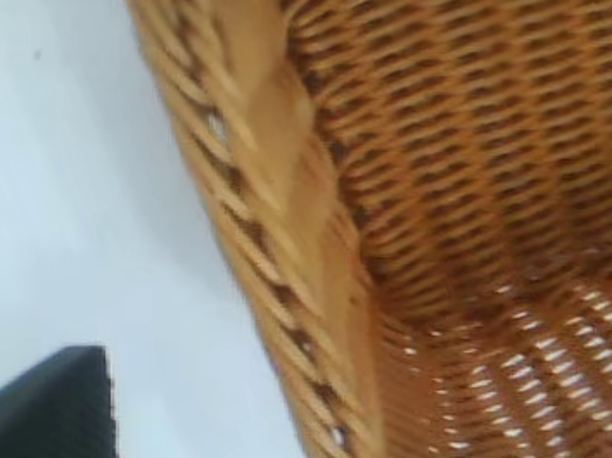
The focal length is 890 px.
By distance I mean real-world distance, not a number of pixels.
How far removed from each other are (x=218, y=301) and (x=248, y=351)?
0.060 feet

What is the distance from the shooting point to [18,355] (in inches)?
10.05

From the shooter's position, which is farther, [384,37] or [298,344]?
[384,37]

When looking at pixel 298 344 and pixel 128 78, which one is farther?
pixel 128 78

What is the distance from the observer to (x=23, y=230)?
246 mm

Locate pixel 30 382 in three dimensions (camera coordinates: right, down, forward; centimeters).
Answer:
(-3.2, 1.8, 10.9)

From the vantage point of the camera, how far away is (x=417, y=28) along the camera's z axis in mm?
239

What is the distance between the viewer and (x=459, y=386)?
251 mm

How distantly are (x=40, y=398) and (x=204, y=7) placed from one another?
7.5 centimetres

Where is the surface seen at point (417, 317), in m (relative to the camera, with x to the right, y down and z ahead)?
(0.033, 0.026, 0.263)

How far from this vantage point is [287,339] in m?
0.171

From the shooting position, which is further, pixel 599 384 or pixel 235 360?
pixel 235 360

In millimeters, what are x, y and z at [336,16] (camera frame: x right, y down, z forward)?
(8, -56, 233)

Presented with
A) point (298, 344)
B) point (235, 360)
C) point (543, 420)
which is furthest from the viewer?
point (235, 360)

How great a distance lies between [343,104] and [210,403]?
98mm

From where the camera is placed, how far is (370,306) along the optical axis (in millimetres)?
252

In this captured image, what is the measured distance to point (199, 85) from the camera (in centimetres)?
15.5

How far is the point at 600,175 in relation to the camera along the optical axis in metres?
0.263

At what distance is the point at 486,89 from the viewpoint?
0.248 m

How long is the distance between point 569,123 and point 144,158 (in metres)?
0.122

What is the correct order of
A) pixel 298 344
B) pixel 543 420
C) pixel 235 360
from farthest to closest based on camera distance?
pixel 235 360 > pixel 543 420 > pixel 298 344

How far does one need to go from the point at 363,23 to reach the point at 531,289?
0.095m

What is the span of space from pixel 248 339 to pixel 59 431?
159 millimetres
